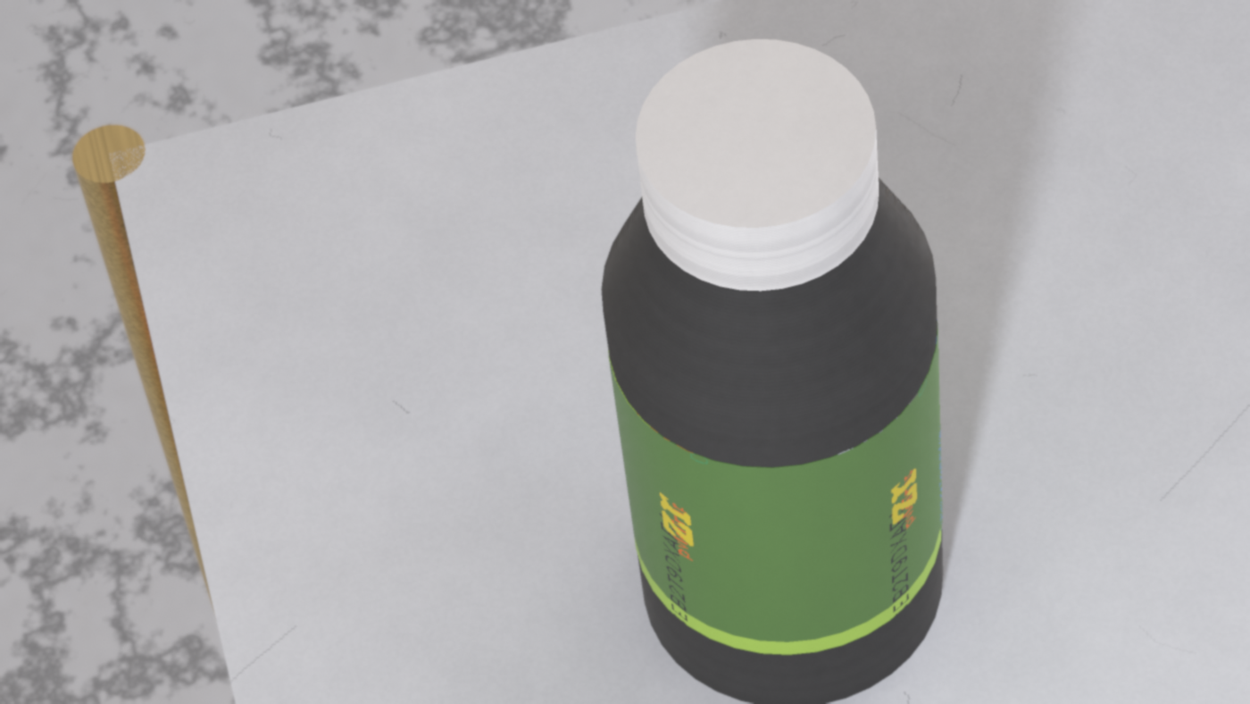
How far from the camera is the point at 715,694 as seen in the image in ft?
1.844

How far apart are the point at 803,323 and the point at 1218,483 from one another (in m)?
0.107

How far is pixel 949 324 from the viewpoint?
0.596 m

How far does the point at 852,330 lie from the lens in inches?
19.57

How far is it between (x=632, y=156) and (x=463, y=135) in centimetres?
2.8

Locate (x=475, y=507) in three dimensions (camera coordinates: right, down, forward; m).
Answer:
(-0.022, 0.023, 0.584)

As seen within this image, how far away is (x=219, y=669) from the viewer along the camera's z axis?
2.097 metres

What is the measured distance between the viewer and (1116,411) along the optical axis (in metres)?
0.585

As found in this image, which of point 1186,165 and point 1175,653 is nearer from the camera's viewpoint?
point 1175,653

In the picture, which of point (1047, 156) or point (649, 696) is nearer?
point (649, 696)

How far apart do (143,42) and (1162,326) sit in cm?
181.3

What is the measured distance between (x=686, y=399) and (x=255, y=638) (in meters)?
0.101

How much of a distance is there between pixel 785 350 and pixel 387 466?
0.111m

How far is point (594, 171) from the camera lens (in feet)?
2.031

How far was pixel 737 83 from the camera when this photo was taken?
49.2 cm

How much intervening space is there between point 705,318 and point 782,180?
0.023 m

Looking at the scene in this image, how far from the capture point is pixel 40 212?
7.508 feet

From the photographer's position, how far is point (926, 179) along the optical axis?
61.3cm

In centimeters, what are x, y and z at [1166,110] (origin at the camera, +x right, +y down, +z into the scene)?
(8.5, -3.8, 61.7)

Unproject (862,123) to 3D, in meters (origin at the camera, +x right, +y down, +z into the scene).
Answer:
(0.030, -0.028, 0.487)
